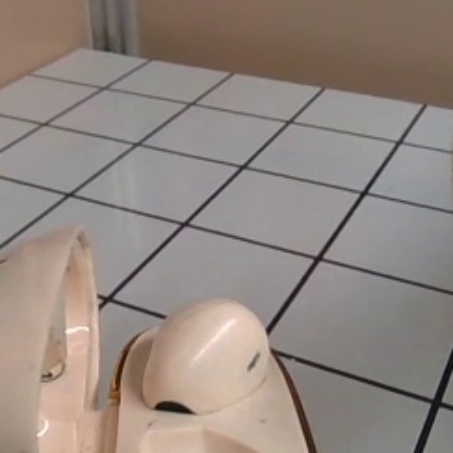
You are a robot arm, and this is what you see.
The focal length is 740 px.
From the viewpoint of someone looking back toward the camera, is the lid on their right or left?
right

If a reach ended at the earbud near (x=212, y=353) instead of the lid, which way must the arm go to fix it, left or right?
left

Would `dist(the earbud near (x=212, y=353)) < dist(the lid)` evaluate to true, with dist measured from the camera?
no

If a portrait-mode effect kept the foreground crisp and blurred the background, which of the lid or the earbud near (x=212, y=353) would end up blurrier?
the earbud

